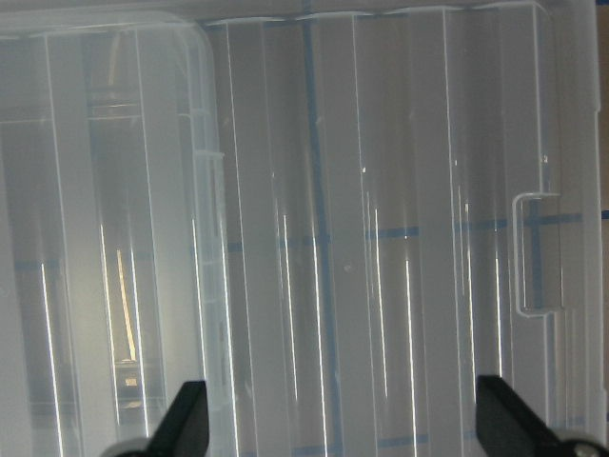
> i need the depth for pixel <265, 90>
roughly 34.0 cm
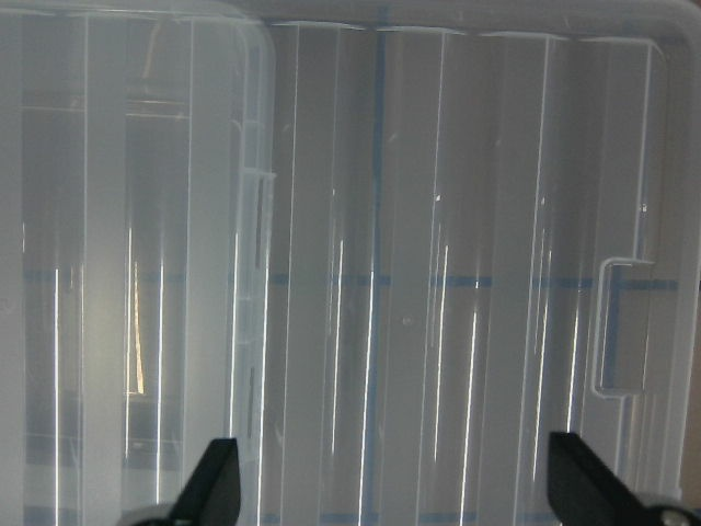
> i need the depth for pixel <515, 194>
roughly 49.4 cm
